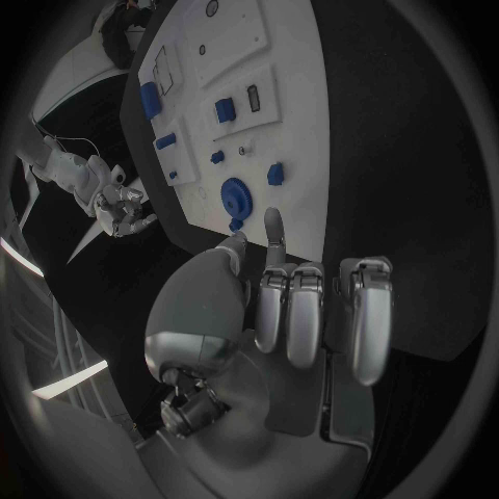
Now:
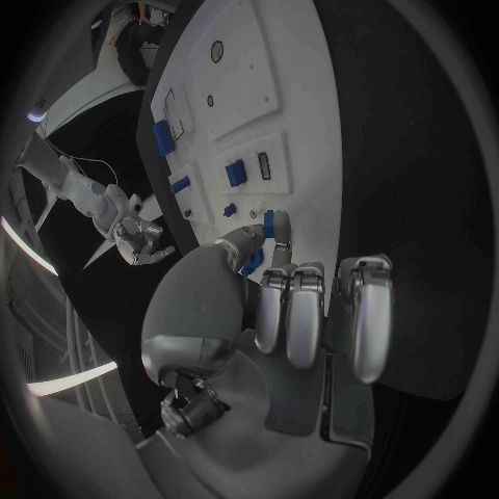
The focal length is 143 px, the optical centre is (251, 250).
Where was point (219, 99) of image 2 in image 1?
[211, 47]
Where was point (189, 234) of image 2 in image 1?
[174, 204]
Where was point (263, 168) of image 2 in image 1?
[252, 101]
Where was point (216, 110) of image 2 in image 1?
[207, 57]
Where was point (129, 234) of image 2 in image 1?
[109, 204]
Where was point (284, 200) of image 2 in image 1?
[273, 131]
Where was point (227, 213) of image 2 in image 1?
[214, 159]
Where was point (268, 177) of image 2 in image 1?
[258, 108]
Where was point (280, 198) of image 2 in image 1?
[269, 130]
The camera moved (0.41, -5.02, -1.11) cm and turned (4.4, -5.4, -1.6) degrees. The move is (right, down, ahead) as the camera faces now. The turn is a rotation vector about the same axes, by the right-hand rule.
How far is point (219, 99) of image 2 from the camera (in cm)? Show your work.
In image 1: (211, 47)
Lens distortion: too large to triangulate
Estimated depth ≈ 12.6 cm
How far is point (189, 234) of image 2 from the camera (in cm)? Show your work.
In image 1: (174, 204)
Lens distortion: too large to triangulate
Estimated depth ≈ 46.2 cm
